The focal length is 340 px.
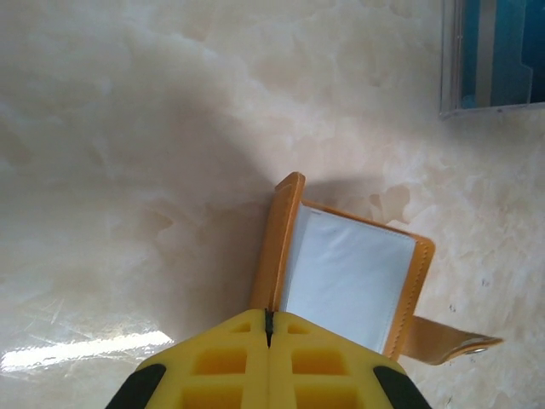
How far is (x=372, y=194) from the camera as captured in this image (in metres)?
0.207

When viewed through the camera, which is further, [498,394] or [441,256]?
[498,394]

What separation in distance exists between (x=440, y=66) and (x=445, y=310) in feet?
0.621

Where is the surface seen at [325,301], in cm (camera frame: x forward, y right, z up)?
(16.4, 2.9, -4.6)

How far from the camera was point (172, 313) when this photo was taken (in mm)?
151

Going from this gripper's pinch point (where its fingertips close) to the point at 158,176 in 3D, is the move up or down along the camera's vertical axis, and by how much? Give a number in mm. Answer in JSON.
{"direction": "up", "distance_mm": 47}

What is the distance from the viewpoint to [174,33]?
0.438 feet

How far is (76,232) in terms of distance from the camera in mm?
126

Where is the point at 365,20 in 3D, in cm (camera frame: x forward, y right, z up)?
(18.4, 5.5, 10.4)

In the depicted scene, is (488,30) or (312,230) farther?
(488,30)

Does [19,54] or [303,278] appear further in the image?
[303,278]

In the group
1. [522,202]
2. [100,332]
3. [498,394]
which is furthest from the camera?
[498,394]

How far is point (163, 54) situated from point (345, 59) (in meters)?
0.098

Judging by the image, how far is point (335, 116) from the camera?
0.601 feet

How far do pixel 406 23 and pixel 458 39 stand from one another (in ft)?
0.156

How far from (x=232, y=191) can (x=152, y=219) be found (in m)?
0.038

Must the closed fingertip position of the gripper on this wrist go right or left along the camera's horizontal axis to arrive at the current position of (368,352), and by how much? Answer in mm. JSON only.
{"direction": "right", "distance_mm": 20}

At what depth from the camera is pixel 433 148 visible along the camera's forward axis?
9.16 inches

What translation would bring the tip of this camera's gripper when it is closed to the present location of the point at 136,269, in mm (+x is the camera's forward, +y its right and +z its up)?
(46, -55, 8)

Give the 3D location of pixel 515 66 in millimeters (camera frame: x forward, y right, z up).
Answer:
(204, 153, 87)

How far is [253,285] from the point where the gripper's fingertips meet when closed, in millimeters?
72

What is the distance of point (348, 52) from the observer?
0.596ft

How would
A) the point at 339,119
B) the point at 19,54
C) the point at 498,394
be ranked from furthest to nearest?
1. the point at 498,394
2. the point at 339,119
3. the point at 19,54

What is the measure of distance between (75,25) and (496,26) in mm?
235

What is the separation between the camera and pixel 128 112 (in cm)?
12.9

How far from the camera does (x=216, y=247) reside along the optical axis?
6.20 inches

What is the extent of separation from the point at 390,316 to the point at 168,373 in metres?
0.134
